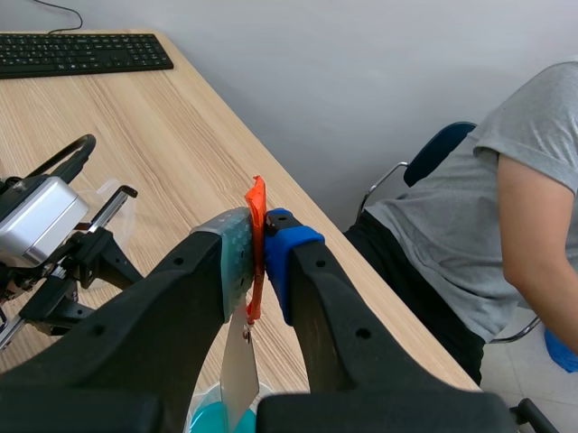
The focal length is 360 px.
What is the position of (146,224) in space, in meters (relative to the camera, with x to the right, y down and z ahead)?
(-0.209, 0.014, 0.498)

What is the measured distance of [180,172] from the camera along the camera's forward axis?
577 millimetres

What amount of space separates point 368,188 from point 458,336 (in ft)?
1.724

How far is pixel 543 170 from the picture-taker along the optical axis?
0.573 metres

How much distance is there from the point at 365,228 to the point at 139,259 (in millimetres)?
545

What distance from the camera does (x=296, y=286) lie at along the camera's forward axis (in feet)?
0.316

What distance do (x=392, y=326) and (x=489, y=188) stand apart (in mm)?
362

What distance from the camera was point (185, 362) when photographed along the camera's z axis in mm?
88

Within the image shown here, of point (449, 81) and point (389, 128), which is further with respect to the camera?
point (389, 128)

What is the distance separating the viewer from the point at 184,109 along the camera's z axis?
67.8cm

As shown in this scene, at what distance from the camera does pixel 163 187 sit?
548mm

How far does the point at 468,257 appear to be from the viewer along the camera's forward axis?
721 millimetres

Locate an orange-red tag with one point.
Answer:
(257, 201)

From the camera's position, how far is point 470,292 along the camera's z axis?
73.9 cm

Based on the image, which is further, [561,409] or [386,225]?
[561,409]

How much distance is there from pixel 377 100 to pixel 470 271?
0.475 m

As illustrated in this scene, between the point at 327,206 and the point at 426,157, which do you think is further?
the point at 327,206

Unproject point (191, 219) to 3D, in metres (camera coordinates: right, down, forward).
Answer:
(-0.153, 0.008, 0.527)
